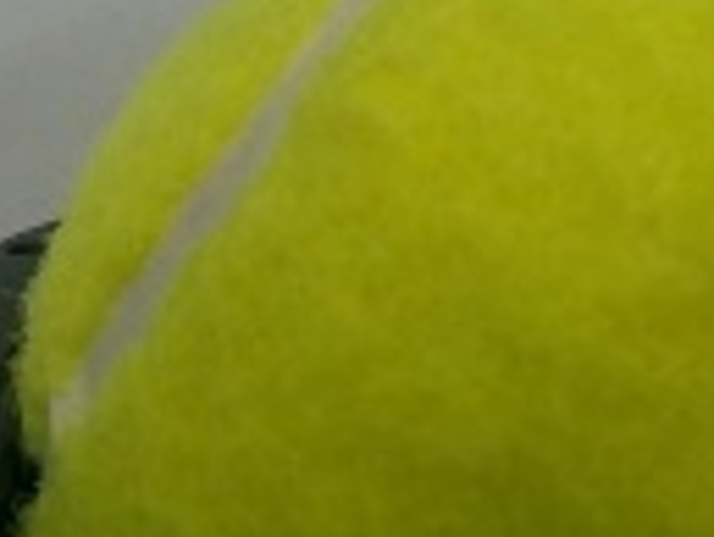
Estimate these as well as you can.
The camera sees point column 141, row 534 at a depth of 6cm.
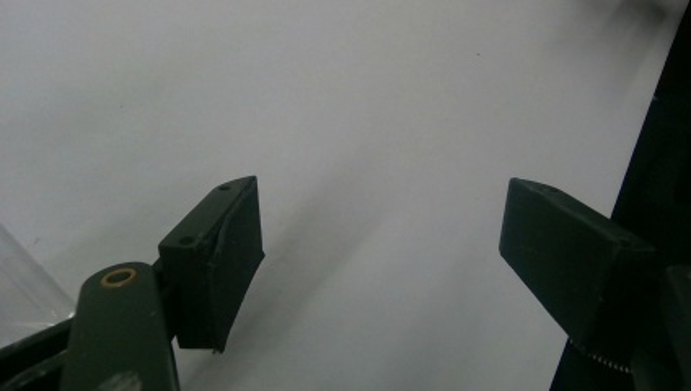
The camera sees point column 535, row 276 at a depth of 9cm.
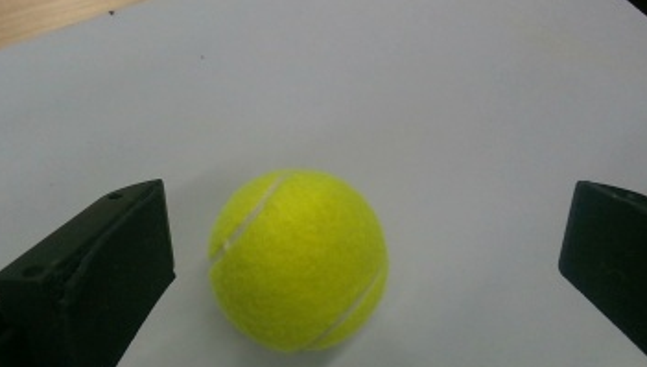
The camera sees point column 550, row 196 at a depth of 24cm.
